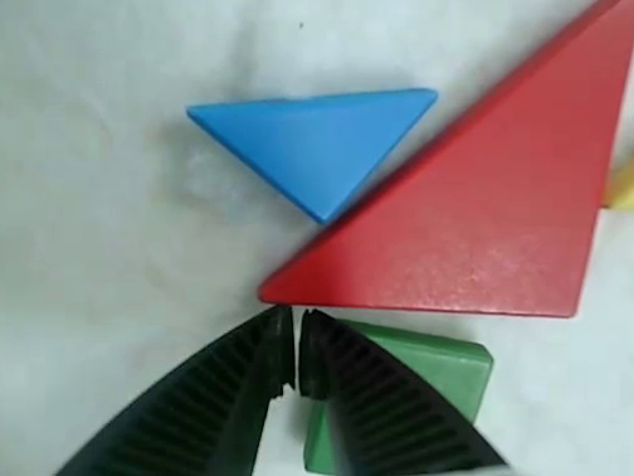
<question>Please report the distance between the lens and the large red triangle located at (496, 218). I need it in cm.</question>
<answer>11.9 centimeters</answer>
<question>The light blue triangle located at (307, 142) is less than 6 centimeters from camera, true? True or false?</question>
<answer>false</answer>
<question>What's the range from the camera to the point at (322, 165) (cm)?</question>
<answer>11.1 centimeters</answer>
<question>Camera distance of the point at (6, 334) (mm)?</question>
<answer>124 millimeters</answer>
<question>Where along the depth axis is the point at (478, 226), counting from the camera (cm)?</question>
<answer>11.9 centimeters</answer>
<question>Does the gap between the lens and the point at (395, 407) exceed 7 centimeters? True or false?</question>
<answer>true</answer>
